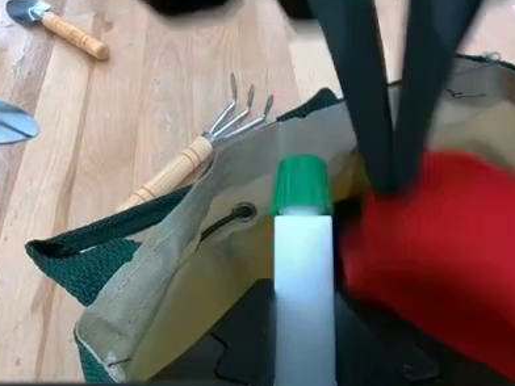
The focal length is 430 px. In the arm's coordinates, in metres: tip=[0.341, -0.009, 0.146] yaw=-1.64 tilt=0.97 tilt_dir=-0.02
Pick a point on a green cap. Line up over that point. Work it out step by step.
Green cap: pixel (302, 192)
Spot straight below the gripper: (296, 294)
Error right in the picture ~ 0.003 m
Error up in the picture ~ 0.018 m
Picture right, in the arm's axes = (cos(yaw), sin(yaw)) = (cos(-1.64), sin(-1.64)) = (-0.069, -0.998)
Picture up, in the arm's axes = (-sin(yaw), cos(yaw)) = (0.998, -0.069)
Move = error right * picture right + error up * picture up = 0.003 * (-0.069, -0.998) + 0.018 * (0.998, -0.069) = (0.018, -0.004) m
Goal = tip + move = (0.341, -0.009) + (0.018, -0.004) = (0.359, -0.013) m
Length of the move = sqrt(0.018**2 + (-0.004)**2) = 0.018 m
Lined up to begin with (within 0.02 m)? 0.018 < 0.02, so yes
